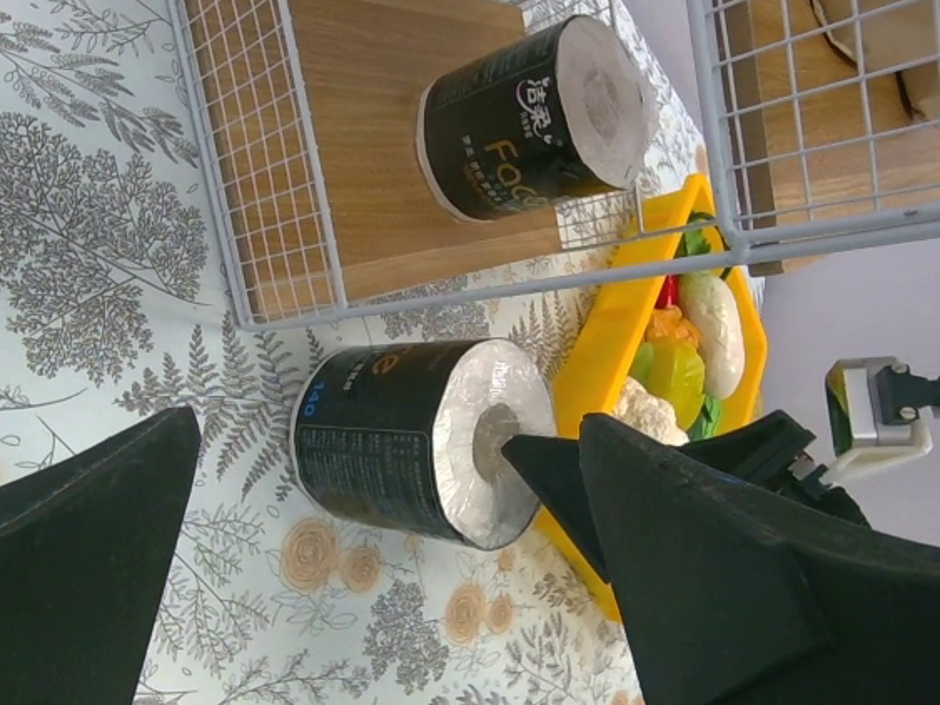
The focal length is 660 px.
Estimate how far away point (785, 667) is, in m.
0.072
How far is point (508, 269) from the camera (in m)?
0.496
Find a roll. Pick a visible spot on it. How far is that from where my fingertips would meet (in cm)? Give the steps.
Where the fingertips would meet: at (386, 427), depth ≈ 14.9 cm
Roll: at (399, 430), depth ≈ 29.3 cm
Forward = object depth - fingertip depth = 29.3 - 14.9 = 14.4 cm
Right of the fingertips ≈ 0.5 cm
Down from the fingertips ≈ 1.8 cm
Total distance = √(forward² + right² + down²) = √(14.4² + 0.5² + 1.8²) = 14.5 cm
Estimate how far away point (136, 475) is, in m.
0.116
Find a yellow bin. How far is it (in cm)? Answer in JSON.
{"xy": [590, 383], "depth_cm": 49.5}
